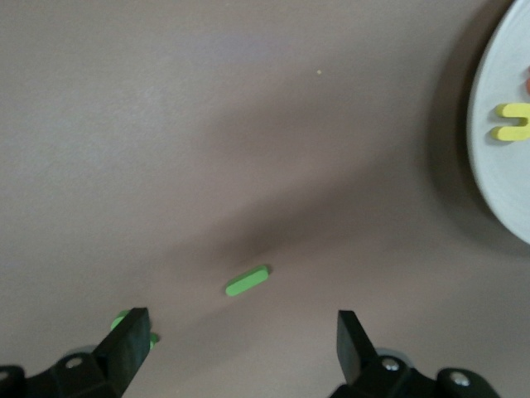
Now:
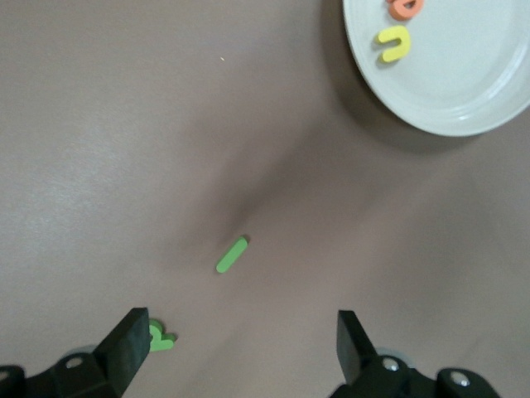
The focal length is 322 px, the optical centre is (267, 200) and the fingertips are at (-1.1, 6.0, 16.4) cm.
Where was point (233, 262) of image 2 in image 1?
[247, 289]
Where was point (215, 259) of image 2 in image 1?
[226, 281]
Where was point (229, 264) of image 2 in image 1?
[242, 290]
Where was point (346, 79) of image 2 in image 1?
[444, 140]
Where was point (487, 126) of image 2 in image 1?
out of view
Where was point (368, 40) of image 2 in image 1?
[489, 108]
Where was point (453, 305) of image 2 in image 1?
out of view
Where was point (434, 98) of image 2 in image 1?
out of view
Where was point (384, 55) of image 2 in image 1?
[500, 131]
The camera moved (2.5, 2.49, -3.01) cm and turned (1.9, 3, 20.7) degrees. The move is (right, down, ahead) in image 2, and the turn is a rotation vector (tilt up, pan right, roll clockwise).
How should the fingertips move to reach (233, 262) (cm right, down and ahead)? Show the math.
In image 1: (247, 289)
Lens distortion: small
Without the rotation = (247, 289) rotated by (-1.9, -3, -20.7) degrees = (265, 305)
Shift in y = 305 - 262 = 43 px
Pixels from centre = 305 - 200 = 105 px
Depth = (focal length * move down - pixels from centre * move ahead) / shift = (322 * 2.49 - 105 * (-3.01)) / 43 = (801.78 - (-316.05)) / 43 = 1117.83 / 43 = 26.0 cm
Right of the camera = (x - centre x) * depth / focal length = (233 - 267) * 26.0 / 322 = -2.7 cm
Down from the camera = (y - centre y) * depth / focal length = (262 - 200) * 26.0 / 322 = 5.0 cm
Offset = (right, down, depth) - fingertips = (-2.7, 5.0, 26.0) - (-1.1, 6.0, 16.4) = (-1.6, -1.0, 9.6) cm
Between the fingers? no
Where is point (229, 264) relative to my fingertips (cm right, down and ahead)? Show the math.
In image 1: (242, 290)
Lens distortion: small
Without the rotation = (242, 290) rotated by (-1.9, -3, -20.7) degrees = (261, 308)
Shift in y = 308 - 264 = 44 px
Pixels from centre = 308 - 200 = 108 px
Depth = (focal length * move down - pixels from centre * move ahead) / shift = (322 * 2.49 - 108 * (-3.01)) / 44 = (801.78 - (-325.08)) / 44 = 1126.86 / 44 = 25.6 cm
Right of the camera = (x - centre x) * depth / focal length = (229 - 267) * 25.6 / 322 = -3.0 cm
Down from the camera = (y - centre y) * depth / focal length = (264 - 200) * 25.6 / 322 = 5.1 cm
Offset = (right, down, depth) - fingertips = (-3.0, 5.1, 25.6) - (-1.1, 6.0, 16.4) = (-1.9, -0.9, 9.2) cm
Between the fingers? no
